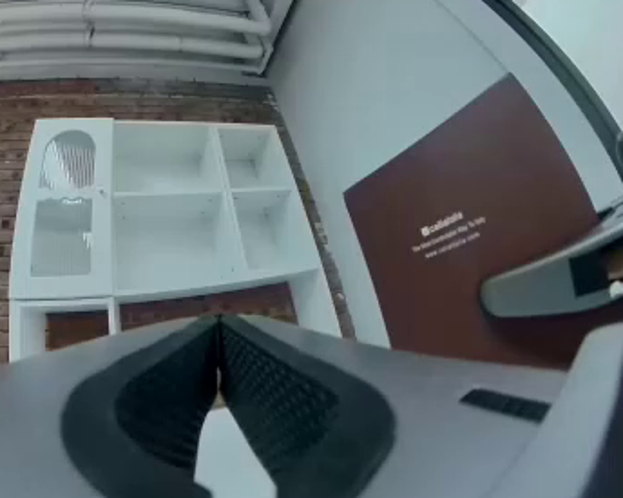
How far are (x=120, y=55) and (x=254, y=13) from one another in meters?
0.826

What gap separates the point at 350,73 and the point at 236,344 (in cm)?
139.4

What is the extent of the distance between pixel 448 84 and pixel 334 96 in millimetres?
593

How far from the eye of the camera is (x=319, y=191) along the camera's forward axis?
1.514 m

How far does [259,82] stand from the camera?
164.9cm

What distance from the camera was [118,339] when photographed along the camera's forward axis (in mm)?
82

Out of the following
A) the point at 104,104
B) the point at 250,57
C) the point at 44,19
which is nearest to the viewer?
the point at 44,19

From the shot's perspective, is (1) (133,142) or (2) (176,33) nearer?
(1) (133,142)

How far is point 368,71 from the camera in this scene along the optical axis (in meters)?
1.105

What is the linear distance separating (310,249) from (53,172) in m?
0.936

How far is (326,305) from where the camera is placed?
1033 millimetres

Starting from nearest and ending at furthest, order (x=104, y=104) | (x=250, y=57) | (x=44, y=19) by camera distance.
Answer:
1. (x=44, y=19)
2. (x=104, y=104)
3. (x=250, y=57)

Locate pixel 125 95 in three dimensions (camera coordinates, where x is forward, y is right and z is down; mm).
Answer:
(1082, -977, -823)

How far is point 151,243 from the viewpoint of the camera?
92.8 cm

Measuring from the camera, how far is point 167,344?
0.085m

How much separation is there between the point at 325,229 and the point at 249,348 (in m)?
1.446

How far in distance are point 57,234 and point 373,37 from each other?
1.447 metres

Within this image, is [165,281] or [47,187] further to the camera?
[165,281]

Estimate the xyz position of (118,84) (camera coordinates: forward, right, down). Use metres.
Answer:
(1.068, -1.038, -0.905)

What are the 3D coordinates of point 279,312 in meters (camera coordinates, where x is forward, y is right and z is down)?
(1.232, -0.130, 0.279)

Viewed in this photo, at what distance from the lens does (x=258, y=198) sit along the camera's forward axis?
1.052 metres

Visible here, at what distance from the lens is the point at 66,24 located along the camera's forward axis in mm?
656

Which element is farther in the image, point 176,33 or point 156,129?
point 176,33
